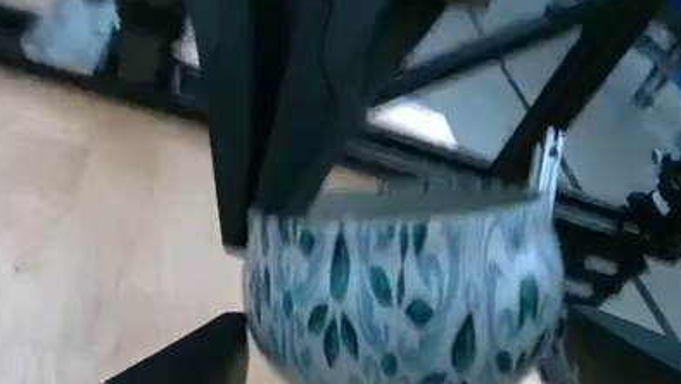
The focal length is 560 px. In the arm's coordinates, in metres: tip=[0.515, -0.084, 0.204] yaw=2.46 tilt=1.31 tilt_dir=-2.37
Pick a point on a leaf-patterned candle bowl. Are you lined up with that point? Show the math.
Leaf-patterned candle bowl: pixel (398, 310)
Where the gripper would land if lowered straight down: (403, 328)
Error right in the image ≈ -0.011 m
Error up in the image ≈ -0.015 m (measured in the arm's xy plane; from this camera angle, the point appears above the landing spot)
Image right, in the arm's axes = (cos(yaw), sin(yaw)) = (cos(2.46), sin(2.46)) = (-0.777, 0.630)
Image up, in the arm's axes = (-sin(yaw), cos(yaw)) = (-0.630, -0.777)
Move = error right * image right + error up * image up = -0.011 * (-0.777, 0.630) + (-0.015) * (-0.630, -0.777) = (0.018, 0.005) m
New position = tip + move = (0.515, -0.084) + (0.018, 0.005) = (0.533, -0.079) m
Distance to move = sqrt(0.018^2 + 0.005^2) = 0.019 m
Lined up (within 0.02 m)? 0.019 < 0.02, so yes
